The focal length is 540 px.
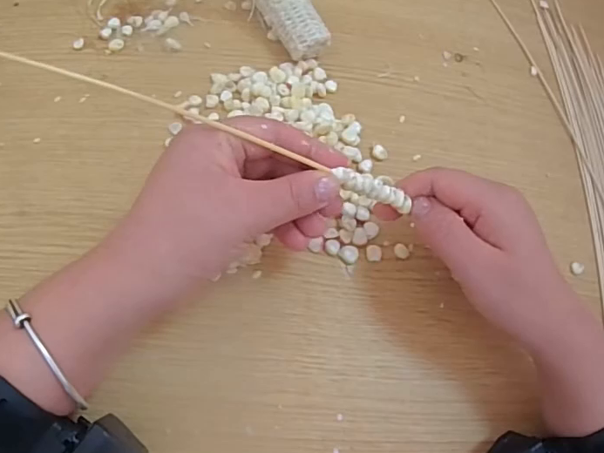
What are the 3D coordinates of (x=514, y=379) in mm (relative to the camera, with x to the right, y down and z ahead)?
(135, 91, 308)

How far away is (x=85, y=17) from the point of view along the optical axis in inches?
13.81

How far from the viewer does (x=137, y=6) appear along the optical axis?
0.358 m

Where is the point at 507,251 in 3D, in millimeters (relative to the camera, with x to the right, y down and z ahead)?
(101, 10, 250)

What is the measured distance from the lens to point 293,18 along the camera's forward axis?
1.122 feet

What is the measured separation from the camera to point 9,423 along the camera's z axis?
0.192 m

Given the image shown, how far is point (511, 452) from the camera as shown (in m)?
0.261

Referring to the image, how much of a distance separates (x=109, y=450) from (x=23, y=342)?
0.065 m

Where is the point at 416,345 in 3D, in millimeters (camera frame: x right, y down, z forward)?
(68, 68, 306)

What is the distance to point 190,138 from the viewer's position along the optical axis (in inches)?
9.18

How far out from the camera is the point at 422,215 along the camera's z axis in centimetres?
27.6

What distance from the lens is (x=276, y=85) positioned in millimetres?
341

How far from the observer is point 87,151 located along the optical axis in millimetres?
311

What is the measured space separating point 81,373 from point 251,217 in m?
0.101

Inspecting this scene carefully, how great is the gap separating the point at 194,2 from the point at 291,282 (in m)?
0.219
